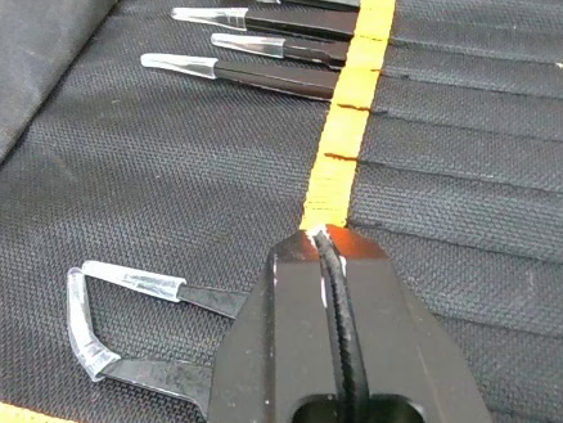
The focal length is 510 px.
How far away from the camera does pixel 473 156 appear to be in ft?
0.383

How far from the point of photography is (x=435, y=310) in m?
0.096

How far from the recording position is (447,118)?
12.5 cm

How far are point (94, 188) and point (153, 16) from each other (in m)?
0.069

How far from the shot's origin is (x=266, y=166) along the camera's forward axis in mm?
119

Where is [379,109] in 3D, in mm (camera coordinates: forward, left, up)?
(128, -25, 26)

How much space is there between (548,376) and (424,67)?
8.4cm

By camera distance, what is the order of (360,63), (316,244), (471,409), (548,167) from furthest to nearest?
(360,63)
(548,167)
(316,244)
(471,409)

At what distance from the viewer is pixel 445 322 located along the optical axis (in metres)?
0.095

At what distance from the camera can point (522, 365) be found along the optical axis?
0.090 meters

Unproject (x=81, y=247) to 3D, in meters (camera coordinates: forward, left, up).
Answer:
(0.110, 0.044, -0.008)

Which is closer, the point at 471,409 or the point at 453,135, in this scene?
the point at 471,409

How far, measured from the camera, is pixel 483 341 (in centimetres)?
9.3

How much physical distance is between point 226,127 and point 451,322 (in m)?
0.069

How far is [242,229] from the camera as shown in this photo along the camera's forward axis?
11.2 cm

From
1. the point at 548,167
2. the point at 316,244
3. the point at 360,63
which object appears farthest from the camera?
the point at 360,63

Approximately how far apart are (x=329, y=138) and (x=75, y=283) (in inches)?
2.62

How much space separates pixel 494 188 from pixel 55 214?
0.099m

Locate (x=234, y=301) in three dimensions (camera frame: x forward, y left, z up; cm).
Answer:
(9.9, 0.9, -1.8)

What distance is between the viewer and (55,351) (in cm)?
9.8

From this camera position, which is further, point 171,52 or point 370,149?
point 171,52

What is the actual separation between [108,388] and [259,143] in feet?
0.209

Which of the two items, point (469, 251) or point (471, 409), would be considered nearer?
point (471, 409)
